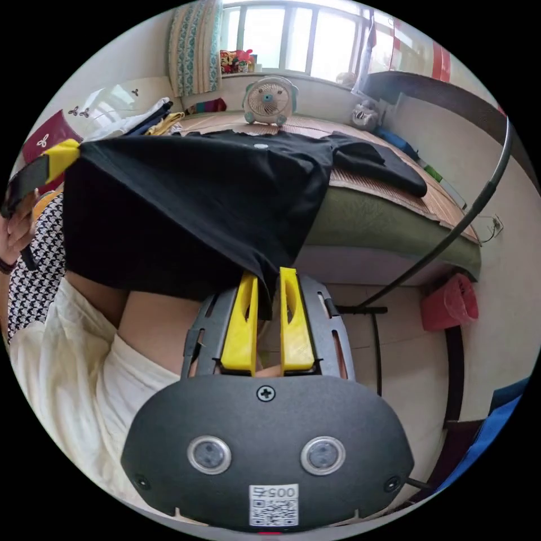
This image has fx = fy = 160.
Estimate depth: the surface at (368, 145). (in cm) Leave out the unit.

38.3

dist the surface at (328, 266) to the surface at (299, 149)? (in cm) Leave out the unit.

51.6

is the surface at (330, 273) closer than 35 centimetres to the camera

No

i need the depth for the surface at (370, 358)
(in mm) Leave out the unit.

696

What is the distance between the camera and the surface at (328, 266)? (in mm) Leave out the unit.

722

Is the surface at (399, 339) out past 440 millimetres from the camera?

Yes

